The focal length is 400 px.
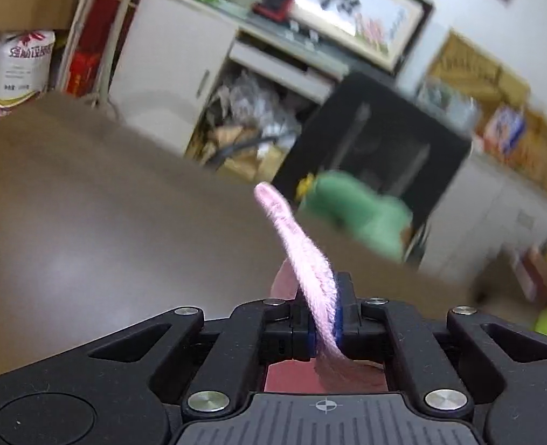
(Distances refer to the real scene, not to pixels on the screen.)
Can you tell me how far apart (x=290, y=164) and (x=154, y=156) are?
715 mm

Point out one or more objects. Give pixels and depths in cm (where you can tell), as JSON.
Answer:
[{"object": "green cushion", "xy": [362, 211], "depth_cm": 105.0}, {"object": "pink towel", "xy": [303, 254]}, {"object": "brown table", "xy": [50, 221], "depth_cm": 35.2}, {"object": "black office chair", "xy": [389, 141], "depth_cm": 109.0}]

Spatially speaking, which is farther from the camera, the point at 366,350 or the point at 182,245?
the point at 182,245

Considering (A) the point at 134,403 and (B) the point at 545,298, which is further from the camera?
(B) the point at 545,298

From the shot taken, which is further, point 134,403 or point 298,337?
point 298,337

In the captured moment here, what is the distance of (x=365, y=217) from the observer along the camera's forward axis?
1.042m

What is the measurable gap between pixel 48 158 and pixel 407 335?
1.484 feet

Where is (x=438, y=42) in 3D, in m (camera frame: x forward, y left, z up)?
(1.750, -0.812, 0.898)

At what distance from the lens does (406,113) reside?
105.2 cm

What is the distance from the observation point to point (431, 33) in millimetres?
1732

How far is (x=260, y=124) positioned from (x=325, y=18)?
71.5cm

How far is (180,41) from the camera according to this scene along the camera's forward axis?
4.485 feet

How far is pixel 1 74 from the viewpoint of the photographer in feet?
3.843

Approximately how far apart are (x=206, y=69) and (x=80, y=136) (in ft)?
3.422

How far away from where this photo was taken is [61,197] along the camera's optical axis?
15.07 inches

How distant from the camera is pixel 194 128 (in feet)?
4.996

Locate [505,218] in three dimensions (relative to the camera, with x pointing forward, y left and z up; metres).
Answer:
(1.580, -1.027, 0.003)

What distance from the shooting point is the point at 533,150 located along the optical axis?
1.607m
